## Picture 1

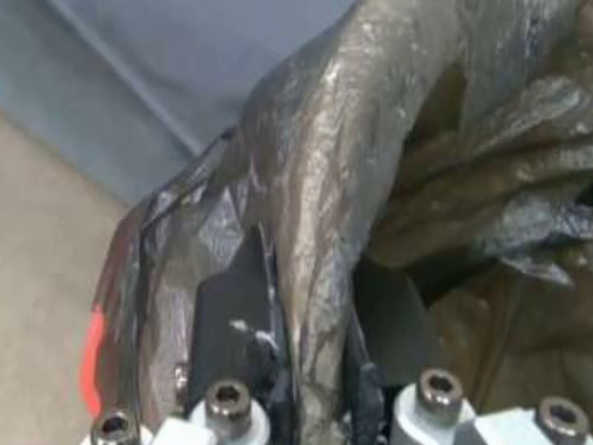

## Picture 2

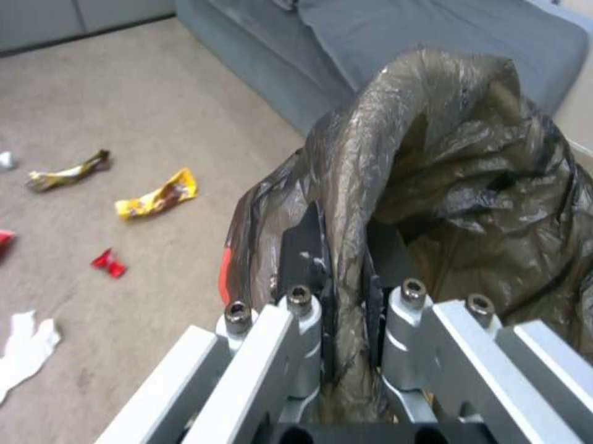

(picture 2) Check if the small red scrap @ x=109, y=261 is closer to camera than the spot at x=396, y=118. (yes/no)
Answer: No.
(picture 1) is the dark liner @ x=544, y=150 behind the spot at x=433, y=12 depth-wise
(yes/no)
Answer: Yes.
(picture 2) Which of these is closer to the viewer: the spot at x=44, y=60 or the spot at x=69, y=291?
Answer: The spot at x=69, y=291.
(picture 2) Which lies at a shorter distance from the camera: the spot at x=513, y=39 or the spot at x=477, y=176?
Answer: The spot at x=477, y=176.
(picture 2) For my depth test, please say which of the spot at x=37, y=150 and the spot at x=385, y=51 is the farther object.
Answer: The spot at x=37, y=150.
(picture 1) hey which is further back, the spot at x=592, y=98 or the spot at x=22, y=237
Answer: The spot at x=22, y=237.
